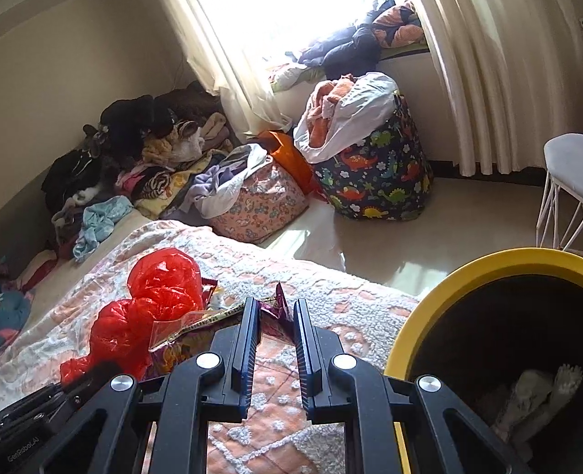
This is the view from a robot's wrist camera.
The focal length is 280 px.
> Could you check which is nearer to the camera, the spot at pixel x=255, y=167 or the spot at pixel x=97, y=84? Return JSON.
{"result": "spot at pixel x=255, y=167"}
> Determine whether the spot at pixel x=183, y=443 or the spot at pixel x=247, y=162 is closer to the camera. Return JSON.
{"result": "spot at pixel x=183, y=443"}
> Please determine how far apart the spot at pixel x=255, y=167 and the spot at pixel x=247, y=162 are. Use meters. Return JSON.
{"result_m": 0.06}
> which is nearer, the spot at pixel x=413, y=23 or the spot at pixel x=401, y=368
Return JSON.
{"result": "spot at pixel x=401, y=368"}
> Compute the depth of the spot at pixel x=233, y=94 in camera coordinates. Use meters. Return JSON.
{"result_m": 1.57}
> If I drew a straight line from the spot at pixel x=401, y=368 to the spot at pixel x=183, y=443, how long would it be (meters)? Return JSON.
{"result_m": 0.19}
